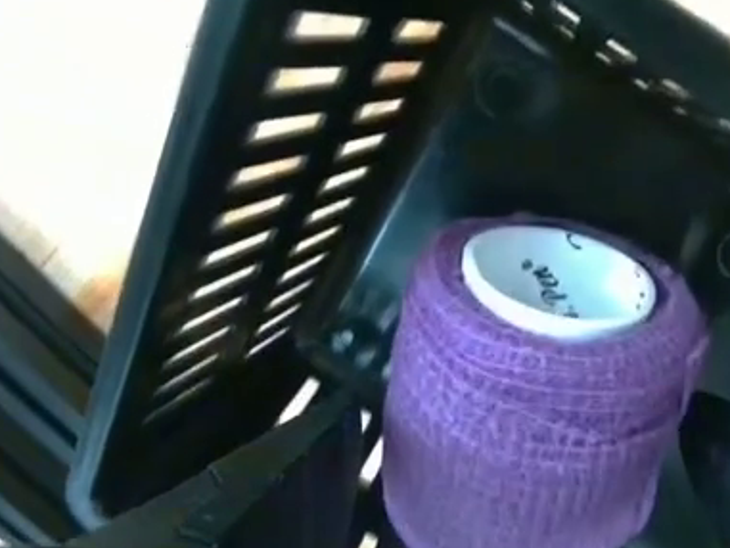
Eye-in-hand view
| camera range to the spot at (92, 451) | 10.3cm |
| extra camera distance the spot at (179, 14) compared to the purple roll seen at (541, 412) | 4.9cm |
| the basket seen at (292, 186) distance from lens | 9.6cm |
| depth reading for the spot at (464, 432) | 8.4cm |
| the spot at (658, 240) observed depth | 10.7cm |
| the spot at (158, 370) z-depth | 10.0cm |
